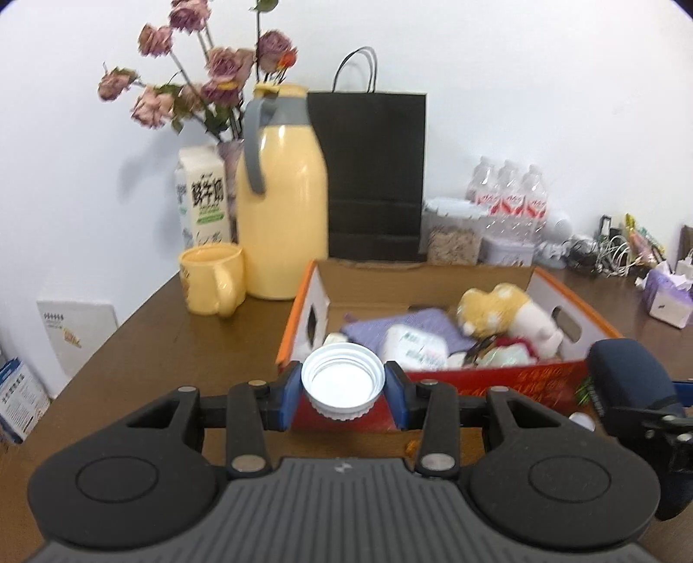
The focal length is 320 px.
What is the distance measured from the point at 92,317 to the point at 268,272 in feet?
2.510

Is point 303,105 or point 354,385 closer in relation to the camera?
point 354,385

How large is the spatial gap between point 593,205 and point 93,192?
133.5 centimetres

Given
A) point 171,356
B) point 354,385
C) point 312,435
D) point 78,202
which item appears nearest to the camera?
point 354,385

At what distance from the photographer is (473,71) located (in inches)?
21.51

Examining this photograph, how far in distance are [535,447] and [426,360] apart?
207 mm

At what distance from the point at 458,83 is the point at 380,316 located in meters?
0.534

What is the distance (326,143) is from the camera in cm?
53.1

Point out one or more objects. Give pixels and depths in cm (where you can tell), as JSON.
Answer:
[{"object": "red cardboard box", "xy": [511, 383]}, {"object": "black paper bag", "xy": [373, 173], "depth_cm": 54.5}, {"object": "white screw cap", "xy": [343, 381], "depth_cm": 13.1}, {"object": "yellow jug", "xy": [282, 208], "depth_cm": 42.5}, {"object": "purple cloth", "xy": [413, 322]}]

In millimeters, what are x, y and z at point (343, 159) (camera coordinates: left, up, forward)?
(2, 229, 540)

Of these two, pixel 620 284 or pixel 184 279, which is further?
pixel 620 284

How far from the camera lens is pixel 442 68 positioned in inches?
21.58

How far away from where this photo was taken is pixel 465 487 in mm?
53

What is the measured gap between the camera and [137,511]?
38 millimetres

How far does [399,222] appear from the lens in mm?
574

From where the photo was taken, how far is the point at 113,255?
2.338ft

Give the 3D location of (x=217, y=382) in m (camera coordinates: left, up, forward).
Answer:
(0.129, -0.095, 0.301)

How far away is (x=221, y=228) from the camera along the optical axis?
1.751 feet
